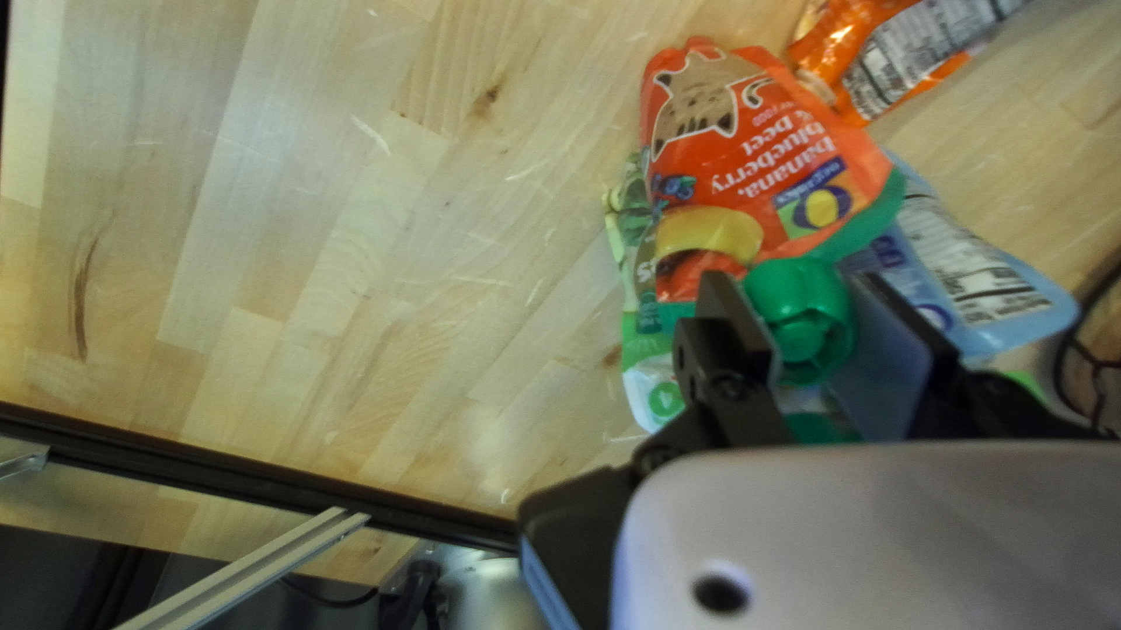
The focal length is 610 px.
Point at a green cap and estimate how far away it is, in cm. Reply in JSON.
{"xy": [806, 318], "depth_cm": 14.9}
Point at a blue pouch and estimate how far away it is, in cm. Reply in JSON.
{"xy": [975, 275], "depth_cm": 20.3}
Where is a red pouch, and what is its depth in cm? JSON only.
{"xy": [759, 175], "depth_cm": 19.4}
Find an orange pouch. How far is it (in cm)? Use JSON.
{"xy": [905, 58], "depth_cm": 25.0}
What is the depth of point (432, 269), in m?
0.312
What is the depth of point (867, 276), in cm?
15.9
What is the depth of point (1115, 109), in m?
0.279
